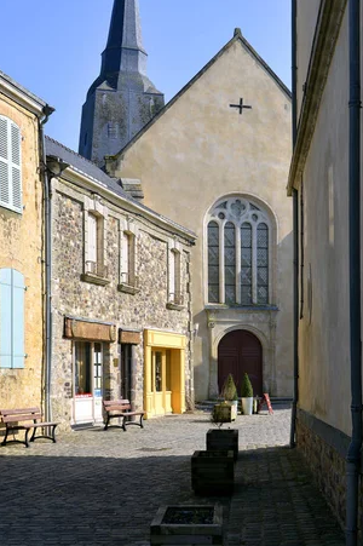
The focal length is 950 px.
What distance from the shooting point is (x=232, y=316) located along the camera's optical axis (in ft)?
108

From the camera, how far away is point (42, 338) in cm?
1839

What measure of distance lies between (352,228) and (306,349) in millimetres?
7190

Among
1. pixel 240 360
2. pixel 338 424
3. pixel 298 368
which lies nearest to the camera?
pixel 338 424

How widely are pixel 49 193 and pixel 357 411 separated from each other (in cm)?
1311

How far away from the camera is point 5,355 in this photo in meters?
16.7

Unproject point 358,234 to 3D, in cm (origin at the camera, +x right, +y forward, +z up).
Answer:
(123, 663, 27)

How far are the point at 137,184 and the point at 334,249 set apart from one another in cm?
2347

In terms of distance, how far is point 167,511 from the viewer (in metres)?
6.67

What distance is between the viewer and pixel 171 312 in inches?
1080

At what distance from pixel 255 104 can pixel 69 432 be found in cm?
1791

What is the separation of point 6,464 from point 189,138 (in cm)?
2123

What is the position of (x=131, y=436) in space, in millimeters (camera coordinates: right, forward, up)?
(-998, 19073, -3245)

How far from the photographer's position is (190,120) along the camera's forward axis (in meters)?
33.5

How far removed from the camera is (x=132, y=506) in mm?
9644

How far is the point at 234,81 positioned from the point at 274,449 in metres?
20.4

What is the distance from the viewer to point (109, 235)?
22.2 meters

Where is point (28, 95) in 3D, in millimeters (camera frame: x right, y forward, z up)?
(-2887, 17904, 3354)

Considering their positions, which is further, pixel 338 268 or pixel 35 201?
pixel 35 201

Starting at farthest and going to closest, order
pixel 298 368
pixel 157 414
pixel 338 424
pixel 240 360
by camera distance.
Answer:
pixel 240 360 → pixel 157 414 → pixel 298 368 → pixel 338 424

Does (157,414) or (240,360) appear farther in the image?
(240,360)

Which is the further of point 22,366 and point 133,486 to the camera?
point 22,366

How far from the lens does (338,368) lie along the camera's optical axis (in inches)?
336
